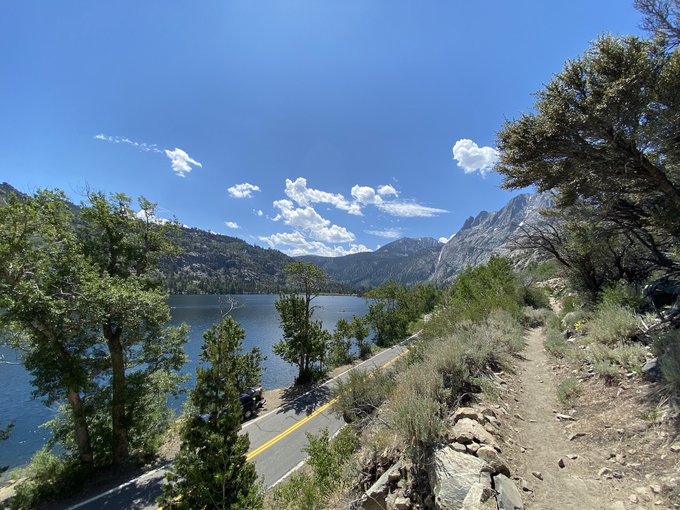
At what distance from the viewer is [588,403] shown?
581 cm

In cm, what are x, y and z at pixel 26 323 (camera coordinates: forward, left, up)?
(984, 1157, -251)

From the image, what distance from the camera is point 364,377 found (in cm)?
955

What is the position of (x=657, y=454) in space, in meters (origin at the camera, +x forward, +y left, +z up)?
(3.81, -4.53, -2.85)

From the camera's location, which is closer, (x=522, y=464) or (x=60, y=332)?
(x=522, y=464)

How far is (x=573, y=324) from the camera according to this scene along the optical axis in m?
12.6

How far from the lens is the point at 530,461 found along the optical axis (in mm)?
4488

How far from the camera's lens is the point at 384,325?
43438 mm

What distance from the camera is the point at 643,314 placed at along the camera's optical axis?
8.34 meters

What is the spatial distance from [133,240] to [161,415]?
10.6 meters

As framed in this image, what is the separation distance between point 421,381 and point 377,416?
216 centimetres

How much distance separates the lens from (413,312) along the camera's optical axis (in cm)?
5125

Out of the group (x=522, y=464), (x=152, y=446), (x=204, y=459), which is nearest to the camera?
(x=522, y=464)

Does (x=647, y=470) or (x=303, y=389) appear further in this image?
(x=303, y=389)

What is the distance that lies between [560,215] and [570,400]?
11.0 metres

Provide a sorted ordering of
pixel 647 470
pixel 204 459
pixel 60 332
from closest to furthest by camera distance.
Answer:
1. pixel 647 470
2. pixel 204 459
3. pixel 60 332

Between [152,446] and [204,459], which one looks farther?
[152,446]

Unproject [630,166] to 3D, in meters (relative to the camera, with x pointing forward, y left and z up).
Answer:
(7.02, -7.65, 2.32)

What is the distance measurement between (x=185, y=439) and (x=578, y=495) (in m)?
7.78

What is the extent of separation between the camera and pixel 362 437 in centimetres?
764

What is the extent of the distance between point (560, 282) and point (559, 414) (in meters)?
42.7

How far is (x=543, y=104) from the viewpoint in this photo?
24.7 feet

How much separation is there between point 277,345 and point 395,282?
32.0 metres
